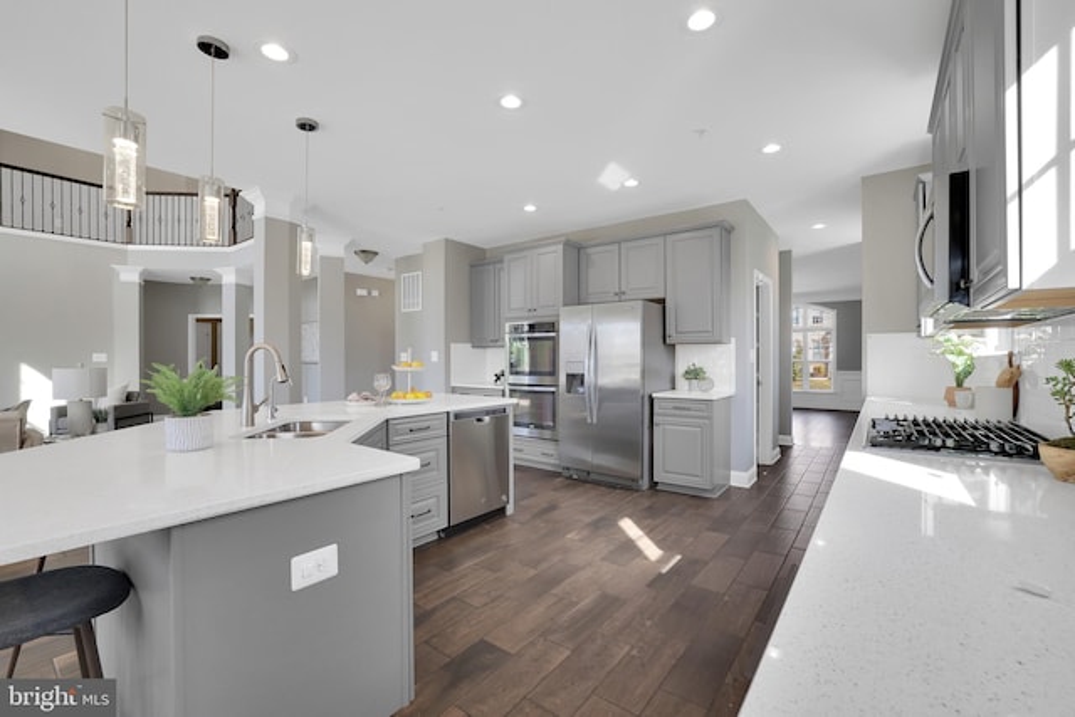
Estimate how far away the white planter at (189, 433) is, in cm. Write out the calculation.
Edge pixels: (164, 433), (214, 433)
Actual span ≈ 17.7 cm
Apparent span = 214 - 164 = 50 px
Focal length ≈ 460 px
Depth = focal length × actual span / apparent span = 460 × 17.7 / 50 = 162.8 cm
